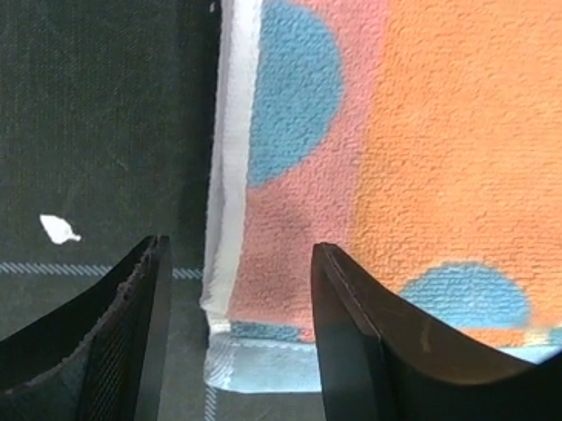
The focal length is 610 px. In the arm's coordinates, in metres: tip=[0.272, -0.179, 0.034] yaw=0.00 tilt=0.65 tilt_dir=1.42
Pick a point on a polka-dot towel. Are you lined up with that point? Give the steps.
Polka-dot towel: at (484, 71)
Where the gripper would land if lowered straight down: (240, 257)
Gap right in the picture ≈ 0.059 m
Gap up in the picture ≈ 0.045 m
Picture right, in the arm's axes = (cos(yaw), sin(yaw)) = (cos(0.00), sin(0.00)) = (1.000, 0.000)
Picture up, in the arm's axes = (-sin(yaw), cos(yaw)) = (0.000, 1.000)
Move = gap right × picture right + gap up × picture up = 0.059 × (1.000, 0.000) + 0.045 × (0.000, 1.000) = (0.059, 0.045) m
New position = tip + move = (0.272, -0.179) + (0.059, 0.045) = (0.331, -0.134) m
Distance to move = √(0.059² + 0.045²) = 0.074 m
Lined up (within 0.02 m)? 0.074 ≥ 0.02, so no
